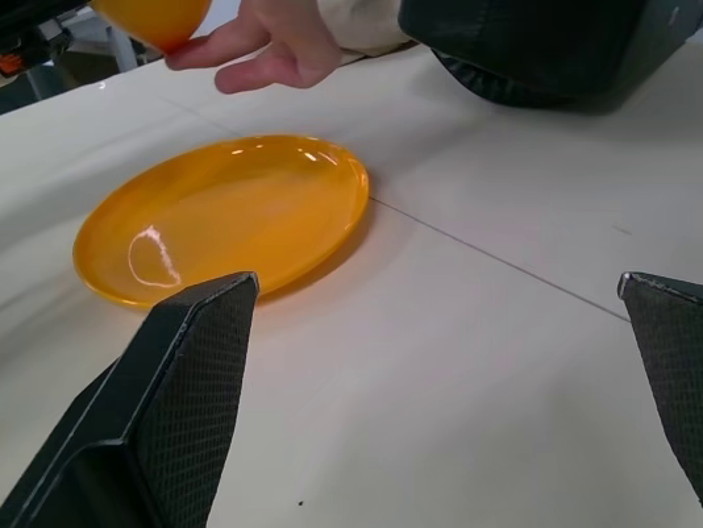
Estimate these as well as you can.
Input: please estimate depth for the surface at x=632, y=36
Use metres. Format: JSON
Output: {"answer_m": 0.357}
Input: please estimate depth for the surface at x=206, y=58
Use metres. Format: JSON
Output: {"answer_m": 0.305}
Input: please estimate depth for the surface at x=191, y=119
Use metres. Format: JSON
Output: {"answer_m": 0.557}
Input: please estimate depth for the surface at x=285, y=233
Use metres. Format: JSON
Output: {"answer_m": 0.336}
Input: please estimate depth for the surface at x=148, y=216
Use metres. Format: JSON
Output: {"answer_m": 0.383}
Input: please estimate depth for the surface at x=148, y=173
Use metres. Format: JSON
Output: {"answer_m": 0.403}
